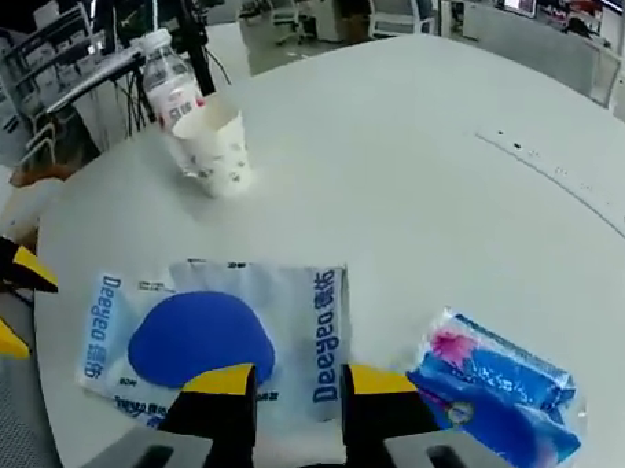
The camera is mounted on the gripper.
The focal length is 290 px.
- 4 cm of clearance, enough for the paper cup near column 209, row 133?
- No.
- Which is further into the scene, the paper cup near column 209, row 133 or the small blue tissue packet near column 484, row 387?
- the paper cup
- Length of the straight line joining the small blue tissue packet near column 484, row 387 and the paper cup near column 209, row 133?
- Straight line: 0.264 m.
